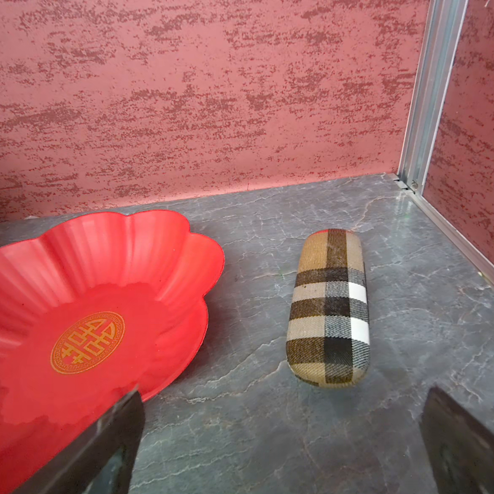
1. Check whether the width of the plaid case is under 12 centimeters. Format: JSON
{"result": true}
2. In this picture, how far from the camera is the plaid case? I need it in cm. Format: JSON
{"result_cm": 20.2}
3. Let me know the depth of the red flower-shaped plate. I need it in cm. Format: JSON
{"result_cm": 28.5}
